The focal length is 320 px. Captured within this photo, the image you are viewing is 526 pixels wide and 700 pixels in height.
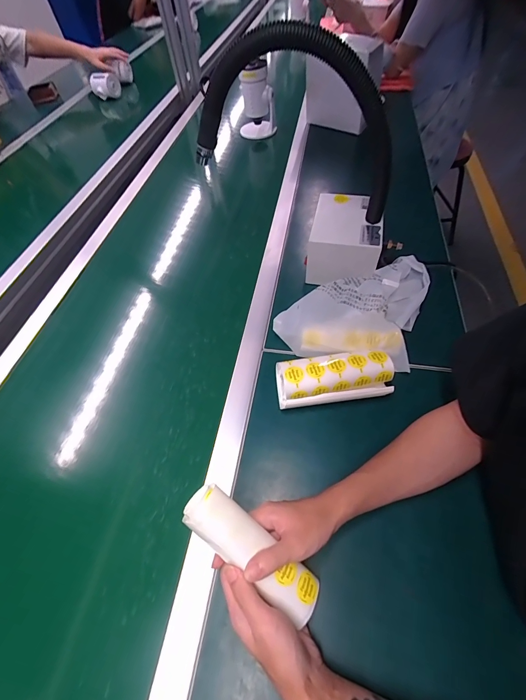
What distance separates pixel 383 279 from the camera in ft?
1.831

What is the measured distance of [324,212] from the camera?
23.53 inches

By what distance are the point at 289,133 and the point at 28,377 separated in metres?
1.343

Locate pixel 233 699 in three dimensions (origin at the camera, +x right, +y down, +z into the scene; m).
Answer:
(-0.029, 0.346, 0.312)

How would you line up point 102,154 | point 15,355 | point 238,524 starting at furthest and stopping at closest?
point 102,154
point 15,355
point 238,524

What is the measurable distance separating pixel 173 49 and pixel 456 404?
167.2 cm

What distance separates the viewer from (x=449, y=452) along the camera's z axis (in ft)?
1.252

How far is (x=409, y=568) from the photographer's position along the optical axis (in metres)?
0.357

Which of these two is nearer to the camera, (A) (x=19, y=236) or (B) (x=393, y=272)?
(B) (x=393, y=272)

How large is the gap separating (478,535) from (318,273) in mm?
463

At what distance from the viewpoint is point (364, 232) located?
0.564 meters

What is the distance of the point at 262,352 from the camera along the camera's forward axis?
558 mm

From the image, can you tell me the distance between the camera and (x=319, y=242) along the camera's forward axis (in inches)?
21.86

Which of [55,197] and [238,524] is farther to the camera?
[55,197]

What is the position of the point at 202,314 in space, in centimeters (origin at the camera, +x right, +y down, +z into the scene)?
(-11.8, -6.9, 62.1)

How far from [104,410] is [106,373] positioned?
0.993 meters

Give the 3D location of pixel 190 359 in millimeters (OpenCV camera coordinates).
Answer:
(-131, 17, 569)

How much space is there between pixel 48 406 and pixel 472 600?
1.471 meters

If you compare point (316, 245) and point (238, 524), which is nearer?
point (238, 524)

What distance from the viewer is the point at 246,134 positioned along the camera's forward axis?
41.81 inches

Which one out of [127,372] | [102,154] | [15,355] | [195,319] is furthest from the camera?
[102,154]

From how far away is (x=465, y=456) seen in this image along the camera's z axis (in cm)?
38.3

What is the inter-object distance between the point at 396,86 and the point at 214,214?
39.16 inches
